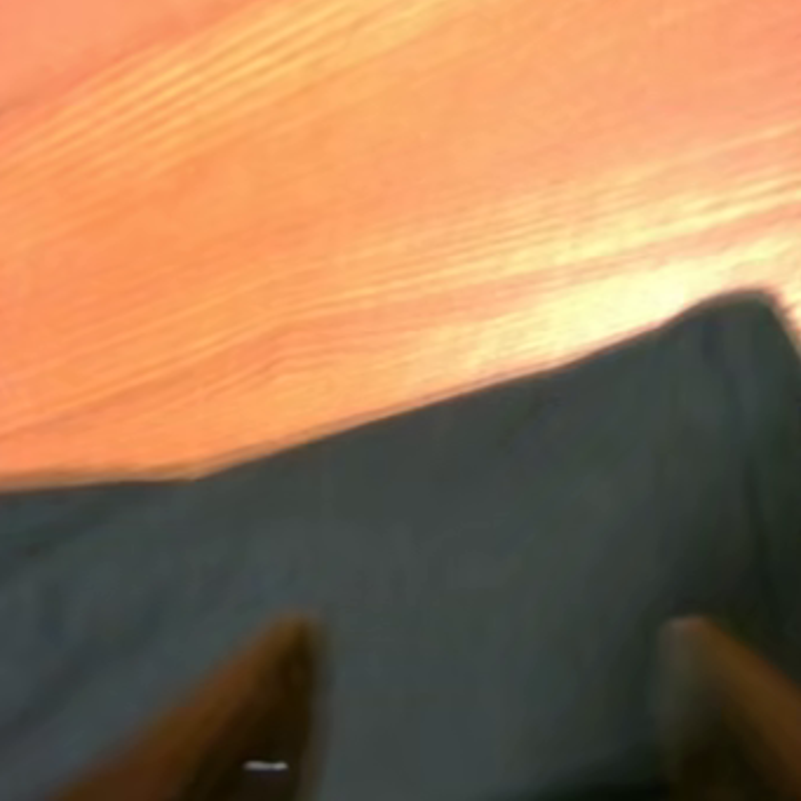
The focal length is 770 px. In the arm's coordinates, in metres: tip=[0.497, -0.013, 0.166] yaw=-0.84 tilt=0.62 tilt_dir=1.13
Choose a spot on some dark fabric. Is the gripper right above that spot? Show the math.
Dark fabric: at (618, 494)
Spot straight below the gripper: (623, 545)
Error right in the image ≈ -0.002 m
Error up in the image ≈ 0.016 m
Image right, in the arm's axes = (cos(yaw), sin(yaw)) = (cos(-0.84), sin(-0.84)) = (0.667, -0.745)
Image up, in the arm's axes = (-sin(yaw), cos(yaw)) = (0.745, 0.667)
Move = error right × image right + error up × image up = -0.002 × (0.667, -0.745) + 0.016 × (0.745, 0.667) = (0.011, 0.012) m
New position = tip + move = (0.497, -0.013) + (0.011, 0.012) = (0.508, -0.001) m
Distance to move = √(0.011² + 0.012²) = 0.016 m
Lined up (within 0.02 m)? 0.016 < 0.02, so yes
